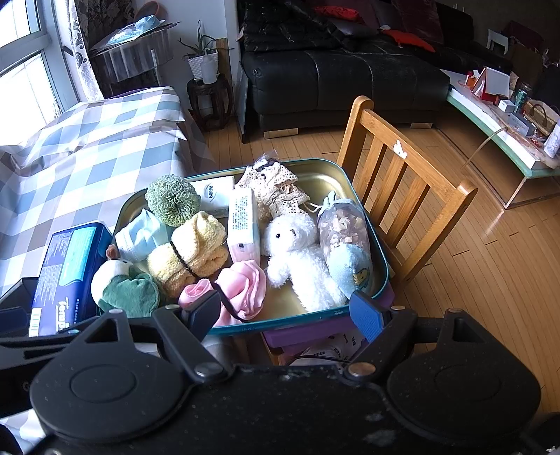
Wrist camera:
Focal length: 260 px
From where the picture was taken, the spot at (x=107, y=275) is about 20 cm away.
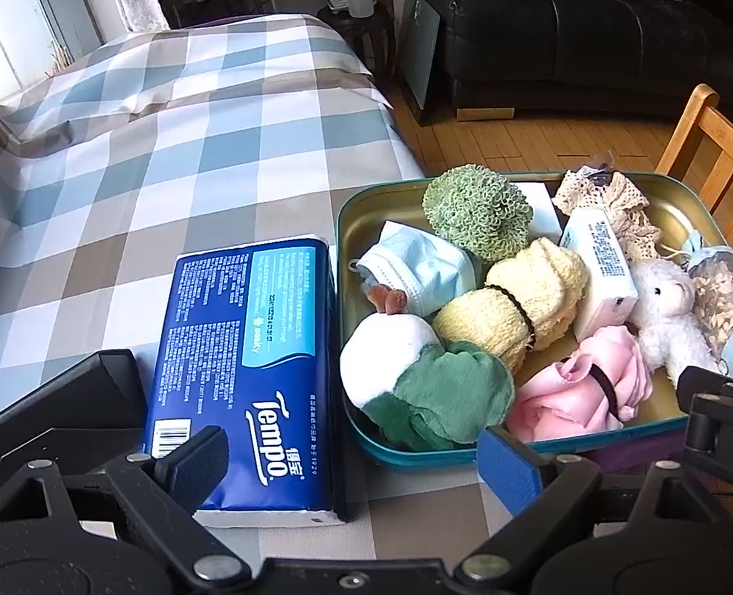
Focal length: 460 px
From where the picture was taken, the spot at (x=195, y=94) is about 50 cm away.
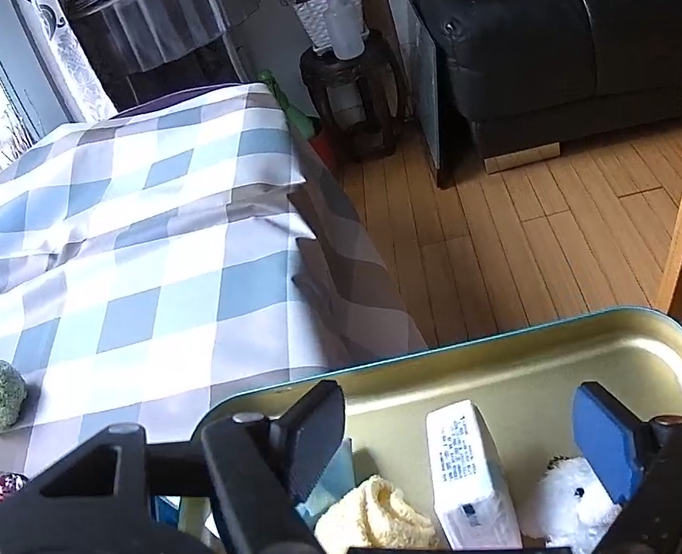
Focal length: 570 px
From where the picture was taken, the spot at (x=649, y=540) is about 5 cm away.
